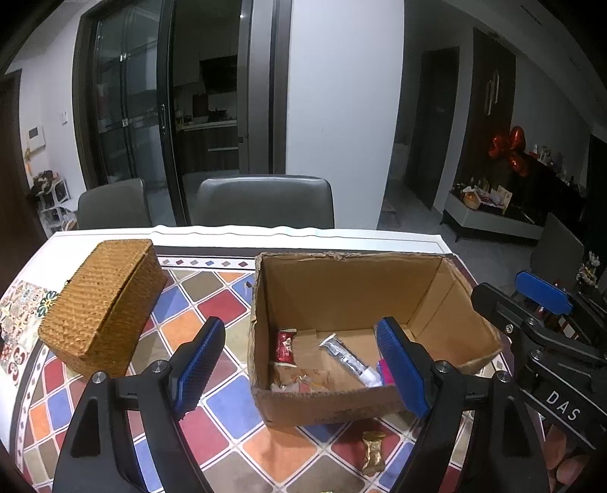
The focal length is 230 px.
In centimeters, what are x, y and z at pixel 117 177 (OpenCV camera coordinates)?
(-136.9, -60.3, 127.1)

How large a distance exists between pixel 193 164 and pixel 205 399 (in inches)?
135.30

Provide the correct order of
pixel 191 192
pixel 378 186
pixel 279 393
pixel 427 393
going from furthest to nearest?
1. pixel 191 192
2. pixel 378 186
3. pixel 279 393
4. pixel 427 393

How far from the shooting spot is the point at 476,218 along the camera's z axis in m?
1.751

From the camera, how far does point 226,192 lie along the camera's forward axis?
22.81 inches

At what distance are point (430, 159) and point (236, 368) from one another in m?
3.063

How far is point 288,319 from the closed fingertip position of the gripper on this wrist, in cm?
18.5

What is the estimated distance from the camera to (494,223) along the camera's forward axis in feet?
5.806

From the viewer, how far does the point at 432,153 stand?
2.358 m

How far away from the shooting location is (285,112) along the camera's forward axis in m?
1.025

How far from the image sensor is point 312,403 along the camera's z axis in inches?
5.67

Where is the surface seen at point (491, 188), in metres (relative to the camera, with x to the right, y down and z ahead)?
(2.061, -0.750, 1.823)

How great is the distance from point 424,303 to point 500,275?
6.950 feet

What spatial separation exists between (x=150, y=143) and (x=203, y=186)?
1.094m

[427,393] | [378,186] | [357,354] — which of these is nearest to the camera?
[427,393]

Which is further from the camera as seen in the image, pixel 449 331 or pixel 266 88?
pixel 266 88

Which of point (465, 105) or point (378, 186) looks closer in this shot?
point (378, 186)

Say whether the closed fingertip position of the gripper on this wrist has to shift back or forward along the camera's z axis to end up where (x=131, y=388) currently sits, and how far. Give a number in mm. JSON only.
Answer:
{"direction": "back", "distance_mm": 72}

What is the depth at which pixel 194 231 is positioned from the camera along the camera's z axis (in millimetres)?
557

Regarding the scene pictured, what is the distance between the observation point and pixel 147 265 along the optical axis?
342 millimetres

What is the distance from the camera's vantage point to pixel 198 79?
2373 mm

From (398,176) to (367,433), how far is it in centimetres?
356.7

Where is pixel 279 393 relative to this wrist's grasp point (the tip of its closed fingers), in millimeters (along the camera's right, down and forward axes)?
(-14, 51, 0)

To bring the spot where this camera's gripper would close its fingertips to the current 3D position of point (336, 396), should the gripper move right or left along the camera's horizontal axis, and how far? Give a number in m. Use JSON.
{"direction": "right", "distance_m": 0.024}

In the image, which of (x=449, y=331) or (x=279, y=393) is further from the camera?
(x=449, y=331)

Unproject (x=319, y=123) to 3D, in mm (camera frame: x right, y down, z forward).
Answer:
(95, -694, 1062)

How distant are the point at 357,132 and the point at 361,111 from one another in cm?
12.1
